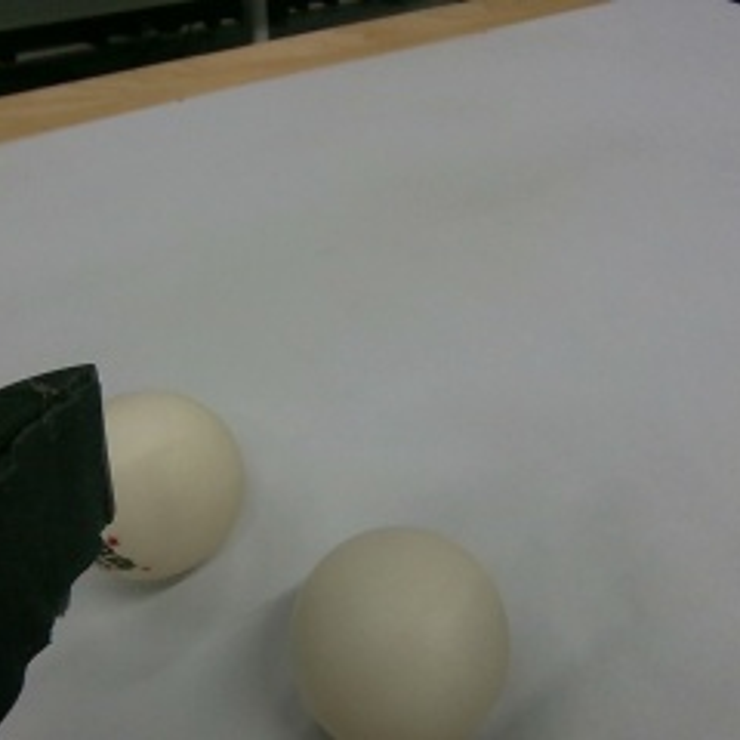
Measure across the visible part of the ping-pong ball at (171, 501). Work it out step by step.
Physical span ≈ 3.7 cm
Edges: (169, 576), (176, 394)
Span in the image = √((176 - 169)² + (576 - 394)²) = 182 px
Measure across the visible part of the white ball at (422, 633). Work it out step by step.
Physical span ≈ 3.7 cm
Edges: (291, 633), (507, 633)
Span in the image = 507 - 291 = 216 px
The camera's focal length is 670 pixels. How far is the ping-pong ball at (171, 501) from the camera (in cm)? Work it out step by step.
Distance from the camera = focal length × physical span / span in the image = 670 × 3.7 / 182 = 13.6 cm
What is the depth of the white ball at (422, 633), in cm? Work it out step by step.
Distance from the camera = focal length × physical span / span in the image = 670 × 3.7 / 216 = 11.5 cm
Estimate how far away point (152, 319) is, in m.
0.212
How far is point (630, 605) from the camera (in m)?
0.152
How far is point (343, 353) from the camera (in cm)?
20.6
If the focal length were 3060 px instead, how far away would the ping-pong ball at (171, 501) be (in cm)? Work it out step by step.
Distance from the camera = focal length × physical span / span in the image = 3060 × 3.7 / 182 = 62.2 cm
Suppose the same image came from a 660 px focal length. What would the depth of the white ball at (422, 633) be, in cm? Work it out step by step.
Distance from the camera = focal length × physical span / span in the image = 660 × 3.7 / 216 = 11.3 cm
